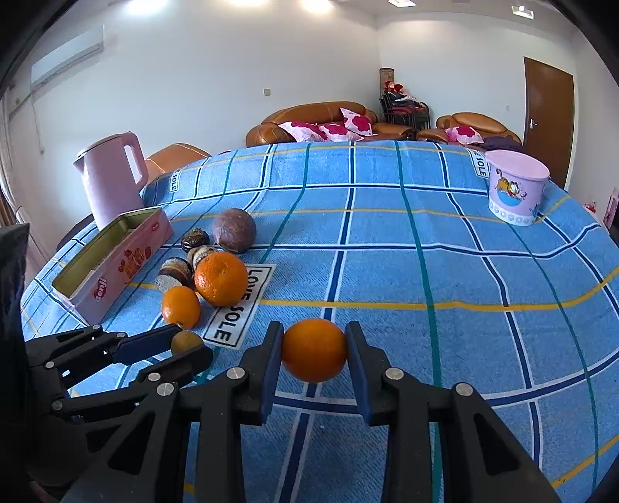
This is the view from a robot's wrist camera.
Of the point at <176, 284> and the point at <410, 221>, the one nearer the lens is the point at <176, 284>.
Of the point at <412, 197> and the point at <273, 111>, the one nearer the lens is the point at <412, 197>.
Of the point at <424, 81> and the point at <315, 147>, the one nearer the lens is the point at <315, 147>.
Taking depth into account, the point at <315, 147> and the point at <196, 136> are 2196mm apart.
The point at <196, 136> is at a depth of 1900mm.
